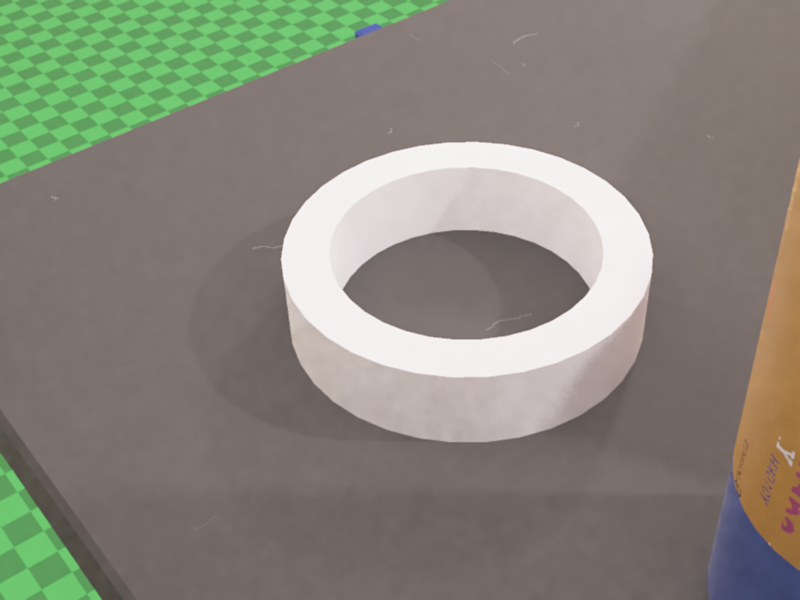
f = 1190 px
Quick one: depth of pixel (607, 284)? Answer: It's 31.7 centimetres away.
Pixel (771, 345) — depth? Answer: I'd estimate 21.6 centimetres.
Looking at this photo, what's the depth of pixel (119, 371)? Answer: Around 33.4 centimetres.
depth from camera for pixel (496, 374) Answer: The camera is 29.4 centimetres from pixel (496, 374).
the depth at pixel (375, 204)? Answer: Approximately 35.7 centimetres.
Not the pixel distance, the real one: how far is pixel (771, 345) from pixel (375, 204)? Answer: I get 16.3 centimetres.
